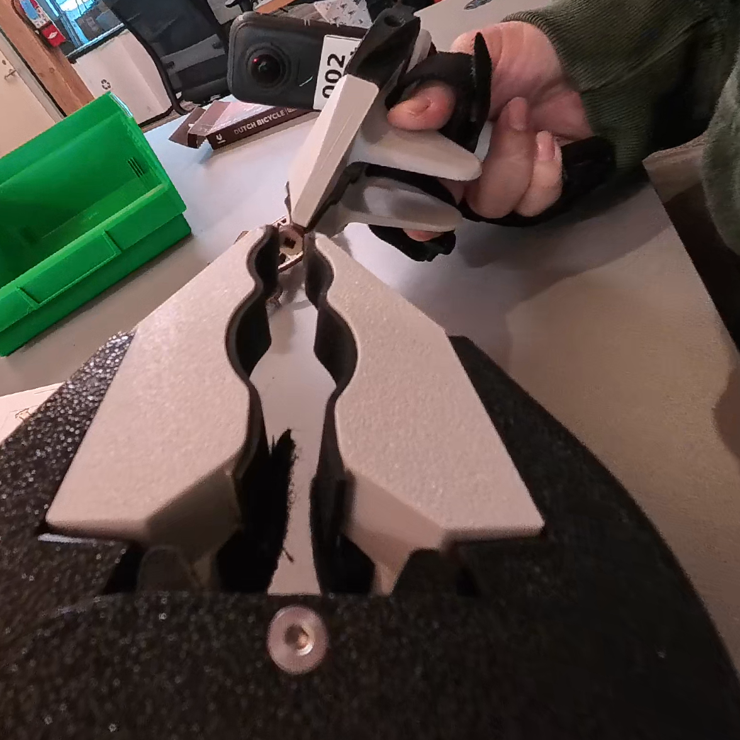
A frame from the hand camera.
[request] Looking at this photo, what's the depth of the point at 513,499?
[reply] 7.4 centimetres.
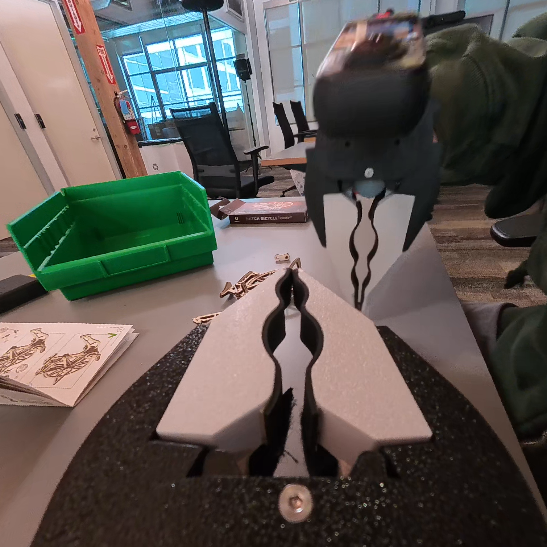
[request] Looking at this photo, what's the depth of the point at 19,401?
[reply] 22.1 centimetres.
